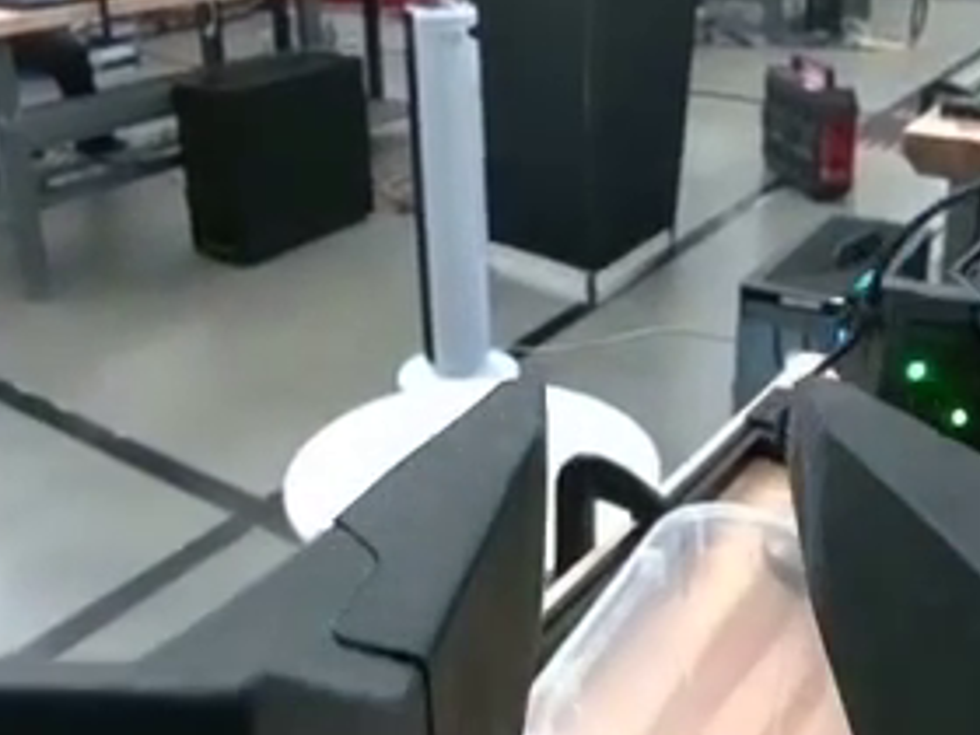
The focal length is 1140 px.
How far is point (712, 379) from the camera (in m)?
3.03
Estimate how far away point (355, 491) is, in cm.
122.3
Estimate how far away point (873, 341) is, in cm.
65.0
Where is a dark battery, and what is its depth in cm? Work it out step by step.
Pixel: (810, 110)
Edge pixels: (812, 64), (812, 197)
Apparent size = 197 − 64 = 133 px
Actual size ≈ 52.7 cm
Distance = focal length × actual size ÷ apparent size = 1140 × 52.7 ÷ 133 = 451.7 cm
